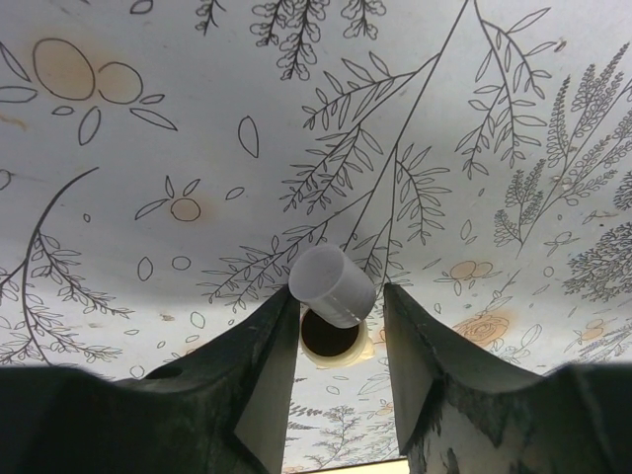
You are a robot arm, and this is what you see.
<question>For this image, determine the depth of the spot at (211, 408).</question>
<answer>0.055 m</answer>
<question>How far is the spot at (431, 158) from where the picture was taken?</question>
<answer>0.114 m</answer>
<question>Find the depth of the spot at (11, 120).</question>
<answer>0.095 m</answer>
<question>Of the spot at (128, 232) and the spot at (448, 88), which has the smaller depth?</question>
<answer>the spot at (448, 88)</answer>
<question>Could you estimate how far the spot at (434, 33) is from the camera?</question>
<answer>0.090 m</answer>
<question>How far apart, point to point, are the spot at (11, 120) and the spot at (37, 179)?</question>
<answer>0.016 m</answer>
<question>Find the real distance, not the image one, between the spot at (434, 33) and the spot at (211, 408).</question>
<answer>0.083 m</answer>
